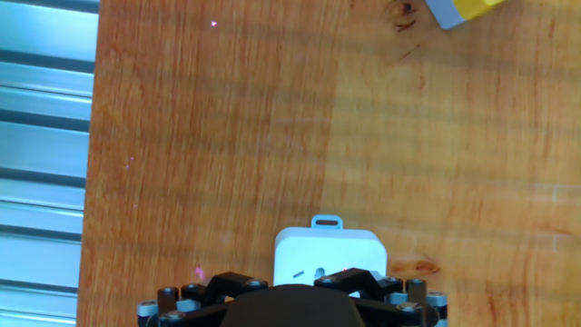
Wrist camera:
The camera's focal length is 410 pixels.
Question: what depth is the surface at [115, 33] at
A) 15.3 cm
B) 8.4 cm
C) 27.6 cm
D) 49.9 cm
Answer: C)

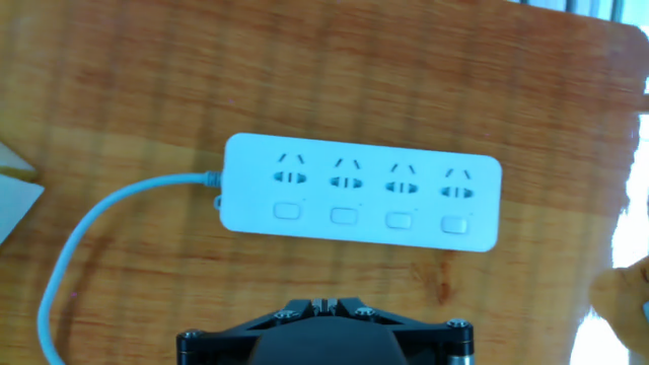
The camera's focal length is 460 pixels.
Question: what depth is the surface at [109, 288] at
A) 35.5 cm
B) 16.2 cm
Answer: A)

